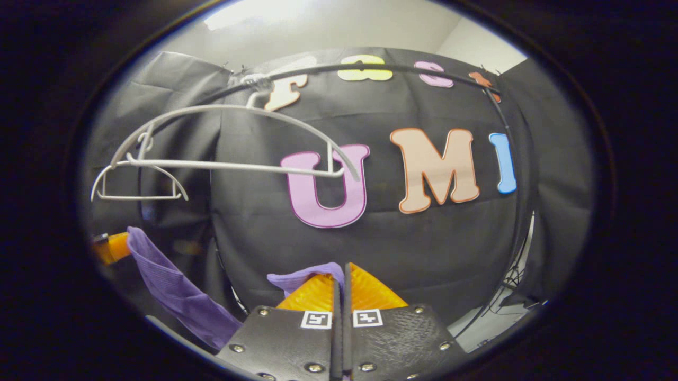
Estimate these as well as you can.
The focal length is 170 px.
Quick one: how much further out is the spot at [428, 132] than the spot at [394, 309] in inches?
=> about 17 inches
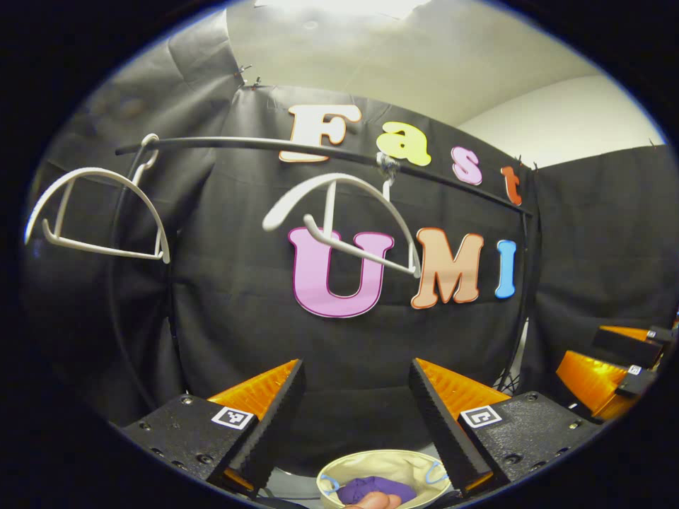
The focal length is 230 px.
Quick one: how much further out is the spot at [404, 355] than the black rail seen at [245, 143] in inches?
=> about 14 inches
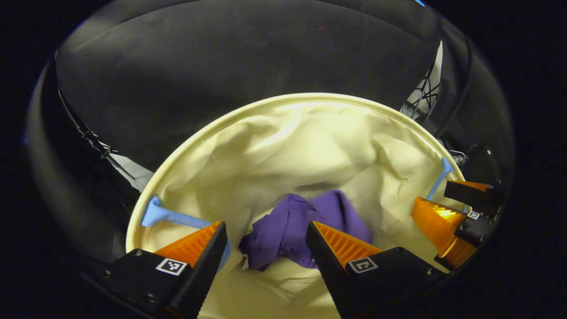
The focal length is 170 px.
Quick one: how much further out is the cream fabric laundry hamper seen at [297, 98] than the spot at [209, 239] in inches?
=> about 2 inches
